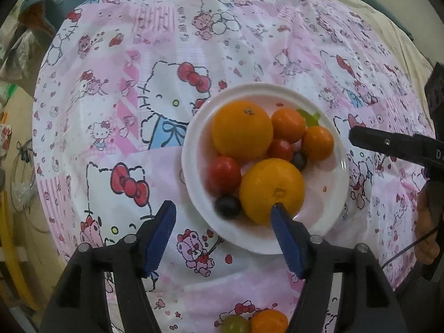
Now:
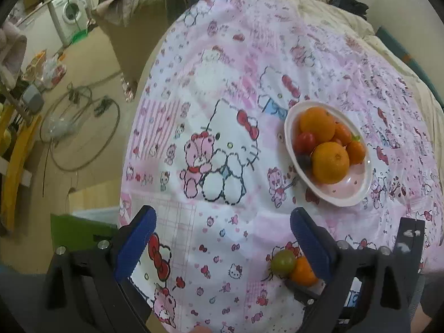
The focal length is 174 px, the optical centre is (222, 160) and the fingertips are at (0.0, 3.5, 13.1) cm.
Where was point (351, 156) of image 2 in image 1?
[311, 154]
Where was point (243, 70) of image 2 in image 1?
[118, 90]
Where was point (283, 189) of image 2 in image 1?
[206, 255]
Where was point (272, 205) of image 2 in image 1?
[198, 277]
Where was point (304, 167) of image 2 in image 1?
[228, 214]
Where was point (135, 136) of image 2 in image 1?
[53, 224]
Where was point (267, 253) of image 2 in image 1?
[214, 320]
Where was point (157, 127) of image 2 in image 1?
[62, 209]
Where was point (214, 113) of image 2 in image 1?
[87, 187]
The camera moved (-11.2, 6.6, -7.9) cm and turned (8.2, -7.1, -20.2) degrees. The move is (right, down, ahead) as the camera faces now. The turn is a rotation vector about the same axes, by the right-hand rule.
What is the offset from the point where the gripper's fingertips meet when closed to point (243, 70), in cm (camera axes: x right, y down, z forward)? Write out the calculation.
In image 1: (118, 90)
Lens distortion: too large to triangulate
Depth by eye ≈ 28.5 cm
Right of the camera ≈ 3.8 cm
Down from the camera ≈ -16.5 cm
From the fingertips = (right, down, depth) − fingertips = (3.8, -16.5, 28.5) − (0.0, 3.5, 13.1) = (3.8, -20.0, 15.4) cm
Between the fingers? no
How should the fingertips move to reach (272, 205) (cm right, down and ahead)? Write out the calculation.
In image 1: (198, 277)
Lens distortion: too large to triangulate
Depth by eye ≈ 21.0 cm
Right of the camera ≈ 6.3 cm
Down from the camera ≈ 5.8 cm
From the fingertips = (right, down, depth) − fingertips = (6.3, 5.8, 21.0) − (0.0, 3.5, 13.1) = (6.3, 2.3, 7.9) cm
Between the fingers? no
